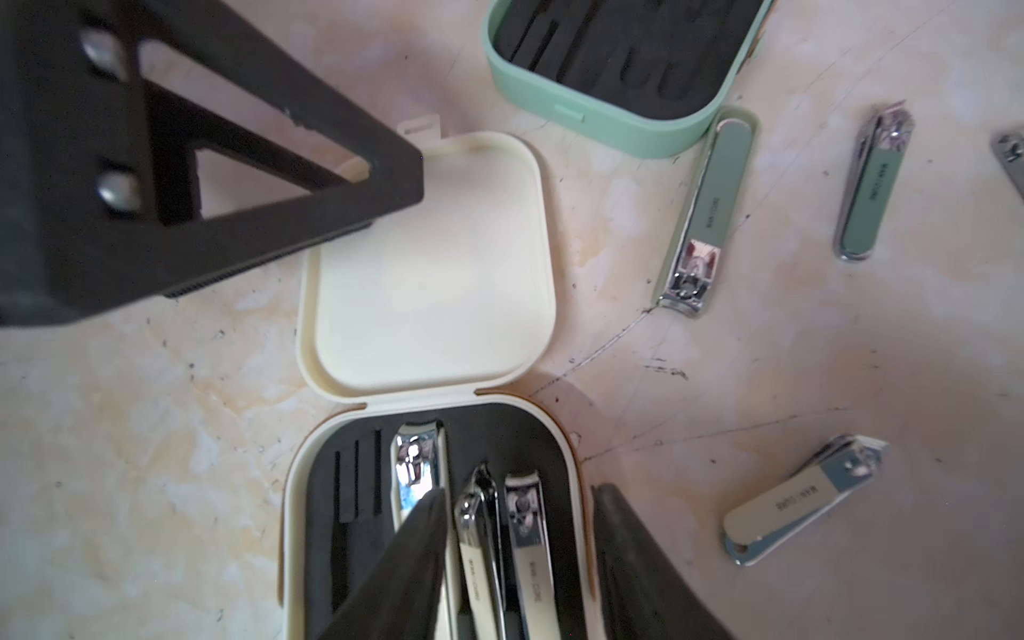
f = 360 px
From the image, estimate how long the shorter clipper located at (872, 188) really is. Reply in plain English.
Probably 2.6 inches.

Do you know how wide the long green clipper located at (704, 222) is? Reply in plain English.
I'd say 0.7 inches.

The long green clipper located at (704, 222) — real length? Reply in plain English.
3.4 inches or so.

